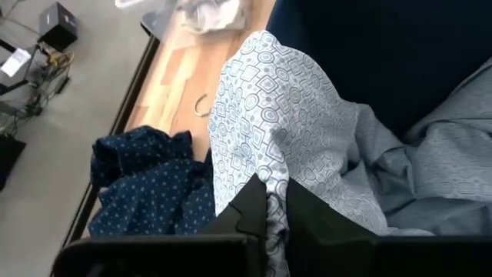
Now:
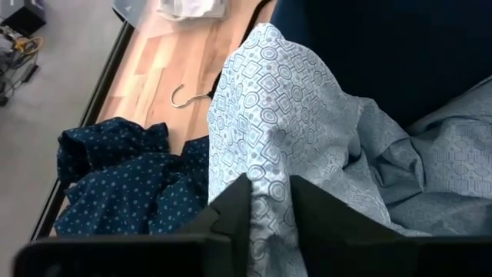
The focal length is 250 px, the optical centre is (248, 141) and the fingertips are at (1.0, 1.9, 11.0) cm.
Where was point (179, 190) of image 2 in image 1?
[204, 195]
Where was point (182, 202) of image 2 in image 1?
[207, 207]
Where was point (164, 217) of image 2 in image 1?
[189, 221]
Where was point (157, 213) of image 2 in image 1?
[183, 217]
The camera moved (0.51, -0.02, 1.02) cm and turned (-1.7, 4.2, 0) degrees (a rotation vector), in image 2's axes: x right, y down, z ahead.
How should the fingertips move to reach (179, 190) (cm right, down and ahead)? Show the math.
Same point in image 1: (204, 195)
Lens distortion: small
Corrected for the turn = (204, 195) rotated by (1.7, -4.2, 0) degrees = (185, 188)
Disparity in x = 185 - 179 = 6 px, too small to triangulate
Depth ~ 32.4 cm
Right of the camera = (x - centre x) * depth / focal length = (179 - 248) * 32.4 / 250 = -8.9 cm
Down from the camera = (y - centre y) * depth / focal length = (190 - 141) * 32.4 / 250 = 6.4 cm
Offset = (right, down, depth) - fingertips = (-8.9, 6.4, 32.4) - (1.0, 1.9, 11.0) = (-9.9, 4.5, 21.4) cm
Between the fingers? no
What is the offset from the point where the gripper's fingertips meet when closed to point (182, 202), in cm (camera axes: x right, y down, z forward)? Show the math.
Same point in image 1: (207, 207)
Lens distortion: small
Corrected for the turn = (207, 207) rotated by (1.7, -4.2, 0) degrees = (188, 200)
Disparity in x = 188 - 182 = 6 px, too small to triangulate
Depth ~ 31.4 cm
Right of the camera = (x - centre x) * depth / focal length = (182 - 248) * 31.4 / 250 = -8.3 cm
Down from the camera = (y - centre y) * depth / focal length = (202 - 141) * 31.4 / 250 = 7.7 cm
Offset = (right, down, depth) - fingertips = (-8.3, 7.7, 31.4) - (1.0, 1.9, 11.0) = (-9.3, 5.8, 20.4) cm
Between the fingers? no
